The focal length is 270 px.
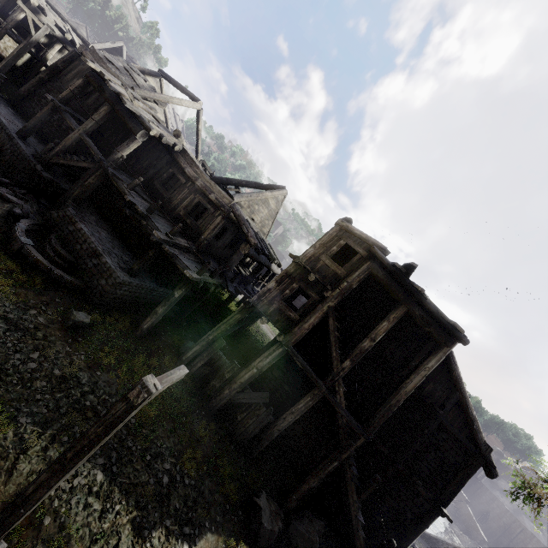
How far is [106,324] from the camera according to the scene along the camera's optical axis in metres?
10.6

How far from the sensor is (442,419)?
494 inches

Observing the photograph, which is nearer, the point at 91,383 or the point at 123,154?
the point at 91,383

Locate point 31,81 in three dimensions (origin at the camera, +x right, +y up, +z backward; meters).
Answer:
(-14.59, 11.55, -16.47)

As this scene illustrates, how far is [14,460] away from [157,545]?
399cm

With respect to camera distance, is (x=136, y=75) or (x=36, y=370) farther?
(x=136, y=75)

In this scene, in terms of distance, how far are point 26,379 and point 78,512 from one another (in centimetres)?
354

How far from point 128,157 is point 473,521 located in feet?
222

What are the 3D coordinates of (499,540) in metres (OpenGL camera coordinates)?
(39.11, -46.24, -47.50)

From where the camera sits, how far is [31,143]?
14.4m

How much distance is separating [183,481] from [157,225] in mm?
9482

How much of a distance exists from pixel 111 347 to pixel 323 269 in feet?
29.0

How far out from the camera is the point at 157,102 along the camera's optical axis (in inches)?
676

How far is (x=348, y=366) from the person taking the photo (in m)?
11.2

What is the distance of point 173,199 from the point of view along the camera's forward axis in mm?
14477

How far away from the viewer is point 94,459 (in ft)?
23.5

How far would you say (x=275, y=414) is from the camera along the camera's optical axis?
13141 mm

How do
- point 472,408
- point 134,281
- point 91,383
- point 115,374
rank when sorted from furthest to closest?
point 472,408 → point 134,281 → point 115,374 → point 91,383

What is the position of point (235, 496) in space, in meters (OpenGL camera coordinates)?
(-1.32, -7.51, -9.27)

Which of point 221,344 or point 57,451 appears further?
point 221,344

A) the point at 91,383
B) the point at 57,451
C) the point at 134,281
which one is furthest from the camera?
the point at 134,281

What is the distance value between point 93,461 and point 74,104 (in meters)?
18.6

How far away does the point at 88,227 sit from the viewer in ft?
40.0
